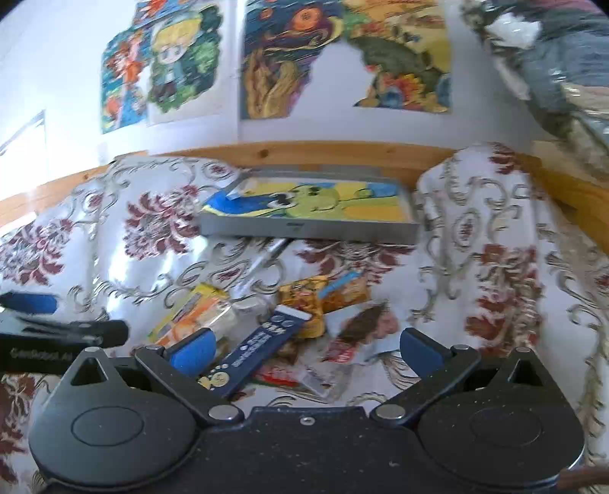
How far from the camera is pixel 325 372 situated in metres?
0.254

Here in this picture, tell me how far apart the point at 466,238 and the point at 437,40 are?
0.532 meters

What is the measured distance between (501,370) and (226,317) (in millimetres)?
260

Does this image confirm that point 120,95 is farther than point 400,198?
Yes

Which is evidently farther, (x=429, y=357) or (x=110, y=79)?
(x=110, y=79)

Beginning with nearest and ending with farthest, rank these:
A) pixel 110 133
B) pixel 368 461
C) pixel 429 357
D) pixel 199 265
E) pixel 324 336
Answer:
pixel 368 461 < pixel 429 357 < pixel 324 336 < pixel 199 265 < pixel 110 133

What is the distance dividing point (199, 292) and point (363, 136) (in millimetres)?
522

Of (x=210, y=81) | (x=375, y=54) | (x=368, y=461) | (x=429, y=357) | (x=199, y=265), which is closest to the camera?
(x=368, y=461)

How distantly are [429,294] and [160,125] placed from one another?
0.825m

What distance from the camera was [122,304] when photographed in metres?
0.326

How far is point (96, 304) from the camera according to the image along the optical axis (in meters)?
0.290

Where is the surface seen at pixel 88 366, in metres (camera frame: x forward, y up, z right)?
(0.065, -0.032, -0.068)

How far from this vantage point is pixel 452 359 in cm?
7.8

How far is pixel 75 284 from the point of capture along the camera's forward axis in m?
0.337

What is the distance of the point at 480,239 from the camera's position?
314mm

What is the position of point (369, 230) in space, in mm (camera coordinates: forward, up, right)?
(402, 45, 89)

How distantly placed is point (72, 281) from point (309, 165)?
21.03 inches

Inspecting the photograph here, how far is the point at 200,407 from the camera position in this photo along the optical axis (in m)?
0.056

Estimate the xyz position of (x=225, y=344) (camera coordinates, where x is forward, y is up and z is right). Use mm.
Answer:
(289, -89, -88)

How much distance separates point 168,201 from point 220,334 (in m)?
0.329

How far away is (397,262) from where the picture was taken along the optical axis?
371 mm

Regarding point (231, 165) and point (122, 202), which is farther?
point (231, 165)

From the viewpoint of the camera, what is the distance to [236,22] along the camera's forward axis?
0.540 m
